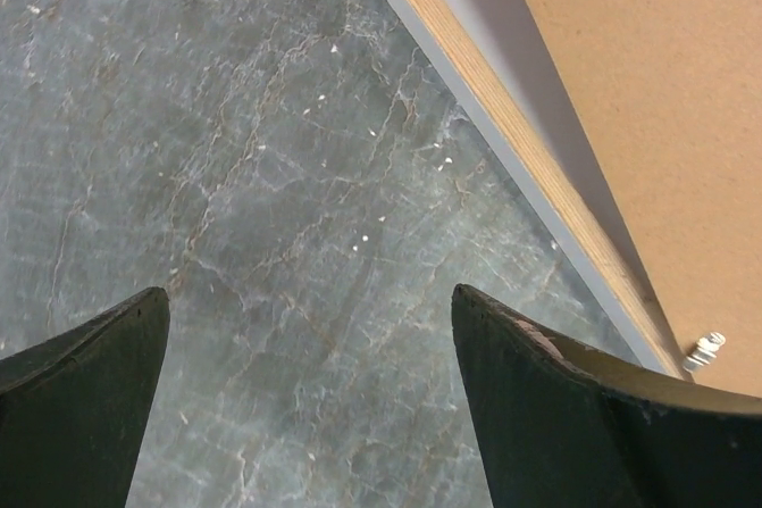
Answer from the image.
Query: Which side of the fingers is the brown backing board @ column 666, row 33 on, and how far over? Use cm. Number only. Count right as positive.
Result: +14
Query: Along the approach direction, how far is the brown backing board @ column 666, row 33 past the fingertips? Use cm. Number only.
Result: 10
